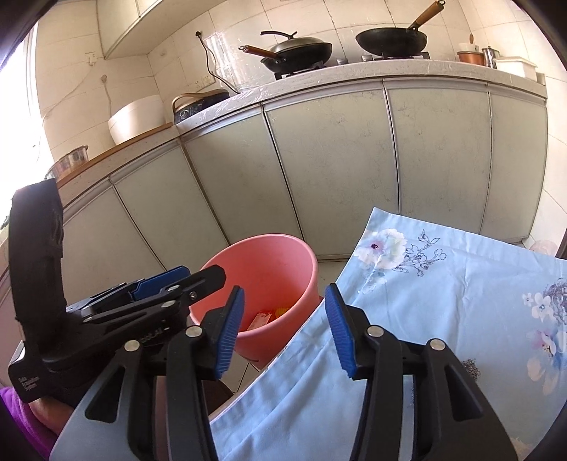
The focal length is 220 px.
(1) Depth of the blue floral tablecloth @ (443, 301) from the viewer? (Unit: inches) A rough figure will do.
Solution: 8 in.
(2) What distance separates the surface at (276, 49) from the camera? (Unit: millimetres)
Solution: 656 mm.
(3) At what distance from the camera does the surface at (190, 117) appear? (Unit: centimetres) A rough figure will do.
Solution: 69 cm.
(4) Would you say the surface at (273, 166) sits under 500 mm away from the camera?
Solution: No.
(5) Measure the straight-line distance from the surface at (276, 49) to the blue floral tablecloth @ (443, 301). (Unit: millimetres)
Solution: 977 mm.
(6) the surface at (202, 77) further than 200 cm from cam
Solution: No.
